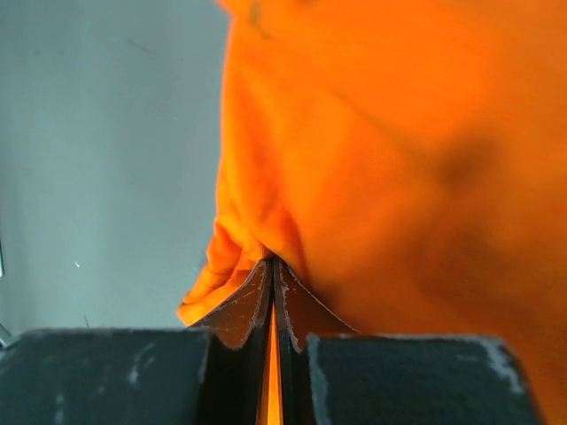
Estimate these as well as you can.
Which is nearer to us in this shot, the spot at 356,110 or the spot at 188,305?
the spot at 356,110
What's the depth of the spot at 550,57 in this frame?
roughly 77 mm
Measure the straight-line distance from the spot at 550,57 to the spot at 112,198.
roughly 206 mm
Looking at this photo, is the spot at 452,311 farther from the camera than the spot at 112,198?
no
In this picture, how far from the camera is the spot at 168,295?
roughly 210 mm
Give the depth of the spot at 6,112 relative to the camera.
roughly 227 mm
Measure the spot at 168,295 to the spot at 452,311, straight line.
roughly 160 mm
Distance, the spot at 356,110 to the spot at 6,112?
roughly 241 mm
